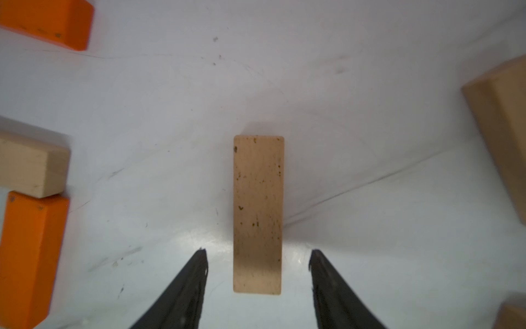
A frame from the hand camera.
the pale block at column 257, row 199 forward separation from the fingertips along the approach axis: 17 millimeters
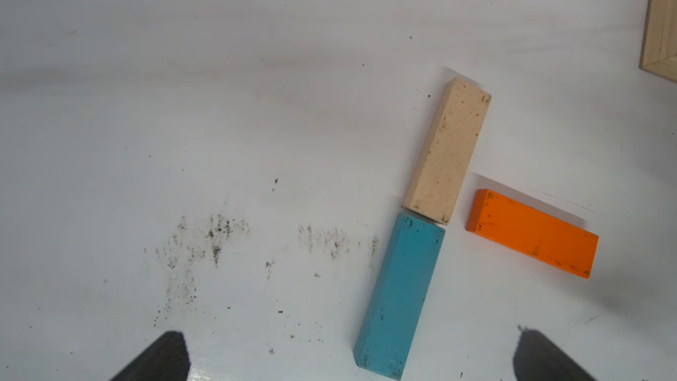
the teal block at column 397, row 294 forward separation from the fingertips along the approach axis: 91 millimeters
